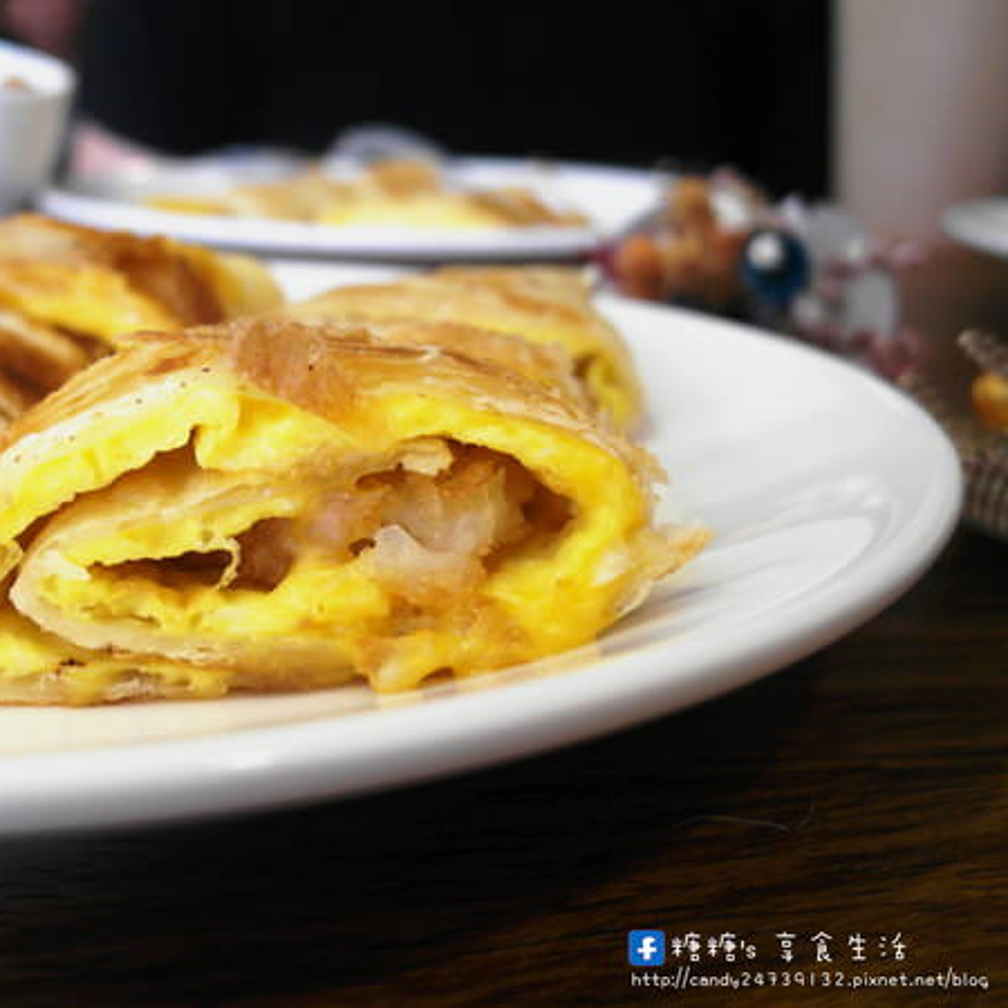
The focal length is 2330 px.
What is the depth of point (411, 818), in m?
0.343
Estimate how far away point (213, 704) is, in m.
0.350
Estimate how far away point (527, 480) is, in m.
0.364
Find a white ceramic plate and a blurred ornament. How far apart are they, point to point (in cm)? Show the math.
White ceramic plate: at (384, 243), depth ~ 64.7 cm
Blurred ornament: at (771, 267), depth ~ 62.4 cm
Gap in the image plane ~ 10.4 cm
Depth gap = 64.7 - 62.4 = 2.3 cm
Straight-line distance = sqrt(gap in the image plane**2 + depth gap**2) = sqrt(10.4**2 + 2.3**2) = 10.7 cm
